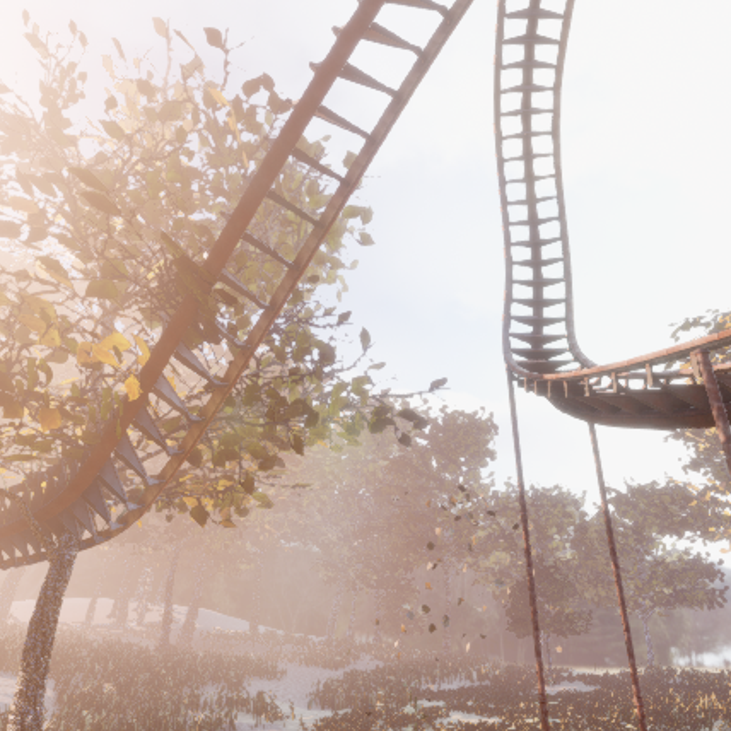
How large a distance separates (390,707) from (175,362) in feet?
115

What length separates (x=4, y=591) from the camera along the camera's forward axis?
53.8 meters

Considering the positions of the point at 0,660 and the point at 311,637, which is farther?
the point at 311,637

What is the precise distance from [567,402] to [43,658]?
13.1 metres

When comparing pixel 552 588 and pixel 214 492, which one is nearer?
pixel 214 492

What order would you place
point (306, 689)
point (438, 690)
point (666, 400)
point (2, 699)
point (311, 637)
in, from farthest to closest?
1. point (311, 637)
2. point (306, 689)
3. point (438, 690)
4. point (2, 699)
5. point (666, 400)

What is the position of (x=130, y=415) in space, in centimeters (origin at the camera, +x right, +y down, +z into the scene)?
(-464, 92, 1130)

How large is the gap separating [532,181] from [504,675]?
45.8m

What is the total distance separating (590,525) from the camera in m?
65.3

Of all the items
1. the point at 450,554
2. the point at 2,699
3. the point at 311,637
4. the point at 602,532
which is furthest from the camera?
the point at 311,637

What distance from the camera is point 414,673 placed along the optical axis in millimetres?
49765

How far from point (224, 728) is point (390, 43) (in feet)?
104

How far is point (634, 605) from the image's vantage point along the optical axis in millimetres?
65616

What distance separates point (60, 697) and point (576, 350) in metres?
31.1

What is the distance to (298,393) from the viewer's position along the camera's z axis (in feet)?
56.9

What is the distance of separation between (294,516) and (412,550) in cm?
1771

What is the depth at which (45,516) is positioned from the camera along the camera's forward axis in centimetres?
1390

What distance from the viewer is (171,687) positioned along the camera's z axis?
37.0 m

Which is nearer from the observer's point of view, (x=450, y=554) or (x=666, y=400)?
(x=666, y=400)

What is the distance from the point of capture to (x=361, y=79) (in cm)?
938

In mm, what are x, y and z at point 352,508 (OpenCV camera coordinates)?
(-1561, 19857, 81721)

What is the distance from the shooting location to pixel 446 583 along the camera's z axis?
65.2 meters

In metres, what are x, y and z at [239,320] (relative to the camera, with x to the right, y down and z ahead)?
(-3.04, -1.19, 13.51)
